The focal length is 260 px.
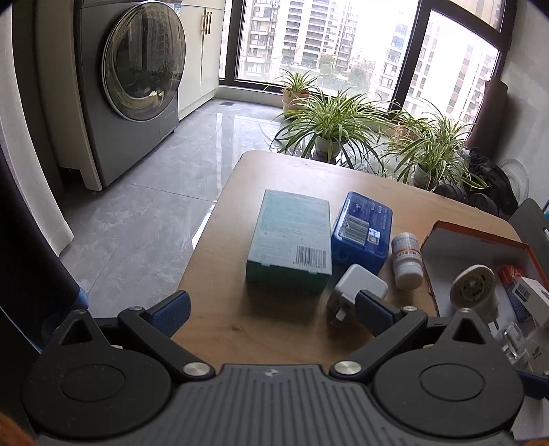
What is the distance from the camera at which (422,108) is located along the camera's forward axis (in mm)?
1441

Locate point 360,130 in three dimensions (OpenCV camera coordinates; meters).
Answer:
(0.390, -0.472, 1.040)

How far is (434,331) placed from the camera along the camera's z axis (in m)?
0.078

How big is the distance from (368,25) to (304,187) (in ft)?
5.340

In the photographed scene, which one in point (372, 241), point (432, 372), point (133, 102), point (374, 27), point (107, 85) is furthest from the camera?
point (374, 27)

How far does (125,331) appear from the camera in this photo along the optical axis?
3.03 inches

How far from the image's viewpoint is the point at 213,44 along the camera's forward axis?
124.0cm

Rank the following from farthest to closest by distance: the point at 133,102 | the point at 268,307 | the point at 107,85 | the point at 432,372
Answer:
the point at 133,102 > the point at 107,85 > the point at 268,307 > the point at 432,372

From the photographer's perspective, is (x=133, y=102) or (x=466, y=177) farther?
(x=466, y=177)

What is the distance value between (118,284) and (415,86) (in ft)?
6.439

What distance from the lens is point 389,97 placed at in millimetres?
1471

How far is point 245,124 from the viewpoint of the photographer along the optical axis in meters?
1.341

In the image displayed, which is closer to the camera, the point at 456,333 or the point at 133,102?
the point at 456,333

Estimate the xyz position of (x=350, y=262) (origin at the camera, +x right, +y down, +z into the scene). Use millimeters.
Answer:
(71, 25, 231)

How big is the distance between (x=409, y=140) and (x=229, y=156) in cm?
86.2

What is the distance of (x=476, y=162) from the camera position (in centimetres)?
104.3

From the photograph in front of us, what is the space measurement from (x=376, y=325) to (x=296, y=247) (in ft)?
0.382

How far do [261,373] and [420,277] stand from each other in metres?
0.213

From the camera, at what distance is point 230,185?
0.315 m

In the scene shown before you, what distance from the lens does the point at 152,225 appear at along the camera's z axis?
0.738 m

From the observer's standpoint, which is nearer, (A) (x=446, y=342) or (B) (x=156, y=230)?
(A) (x=446, y=342)

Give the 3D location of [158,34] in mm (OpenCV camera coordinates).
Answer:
(-435, -756, 669)

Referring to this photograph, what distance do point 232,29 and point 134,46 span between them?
104.4 cm
